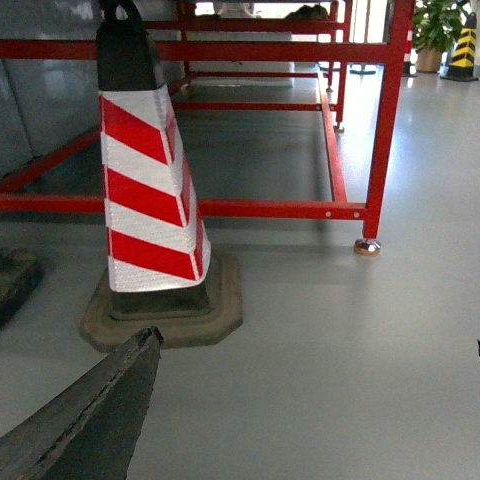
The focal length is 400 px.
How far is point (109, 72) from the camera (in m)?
0.687
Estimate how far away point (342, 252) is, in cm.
120.1
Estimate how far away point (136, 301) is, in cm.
87.1
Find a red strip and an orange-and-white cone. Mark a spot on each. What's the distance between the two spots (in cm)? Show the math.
Red strip: at (126, 192), depth ≈ 77.3 cm
Orange-and-white cone: at (159, 245), depth ≈ 82.5 cm
Offset across the image ≈ 11.3 cm
Depth offset = 82.5 - 77.3 = 5.2 cm
Total distance = sqrt(offset across the image^2 + depth offset^2) = sqrt(11.3^2 + 5.2^2) = 12.4 cm
